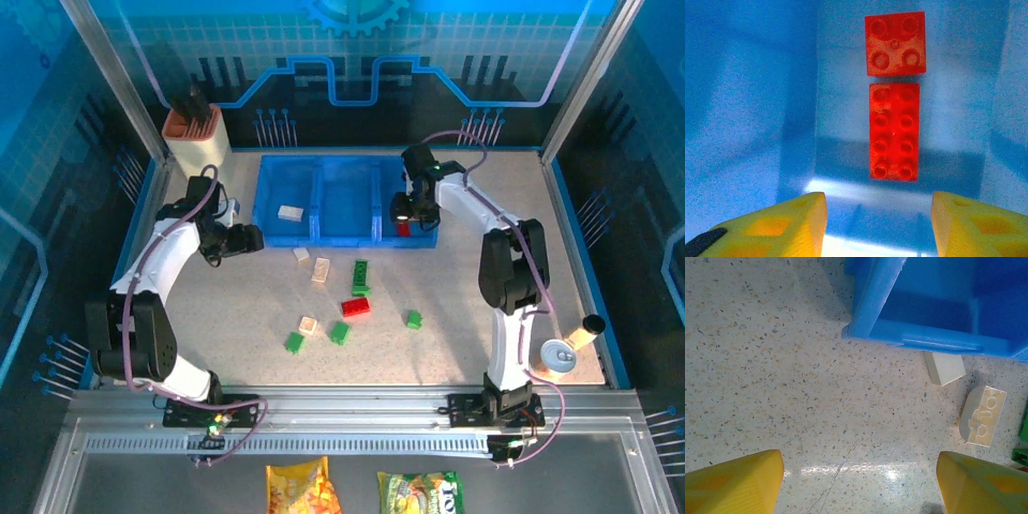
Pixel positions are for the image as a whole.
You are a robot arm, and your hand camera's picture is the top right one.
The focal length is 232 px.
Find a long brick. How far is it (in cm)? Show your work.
Position in the image: (895, 131)
Endpoints: (894, 83), (894, 179)
Size in pixels = 179 - 83 = 96 px
Physical size ≈ 6.2 cm
Depth = focal length × physical size / size in pixels = 232 × 6.2 / 96 = 15.0 cm
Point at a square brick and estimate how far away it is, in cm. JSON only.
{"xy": [896, 44], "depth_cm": 11.9}
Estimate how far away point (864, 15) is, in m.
0.159
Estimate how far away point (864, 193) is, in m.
0.178
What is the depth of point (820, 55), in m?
0.167
